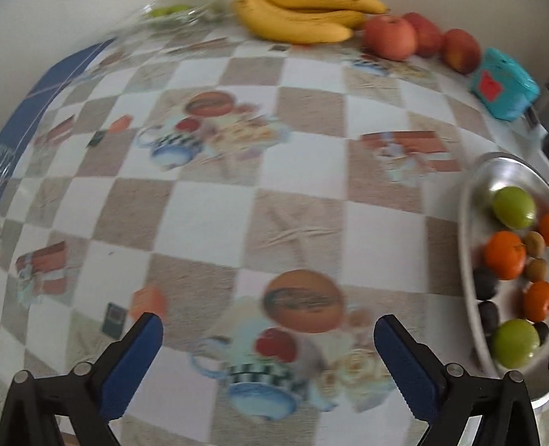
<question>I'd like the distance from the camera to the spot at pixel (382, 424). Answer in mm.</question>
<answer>Roughly 116 mm.</answer>
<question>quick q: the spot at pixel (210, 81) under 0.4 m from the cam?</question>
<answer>yes</answer>
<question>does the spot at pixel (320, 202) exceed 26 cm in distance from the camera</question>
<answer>no</answer>
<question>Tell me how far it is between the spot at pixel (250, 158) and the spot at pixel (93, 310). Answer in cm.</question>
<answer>Roughly 17.3 cm in a straight line.</answer>
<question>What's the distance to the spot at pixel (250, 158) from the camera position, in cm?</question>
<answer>I'd estimate 20.0 cm.</answer>
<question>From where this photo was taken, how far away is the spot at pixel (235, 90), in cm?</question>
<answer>It's roughly 23.5 cm from the lens.</answer>
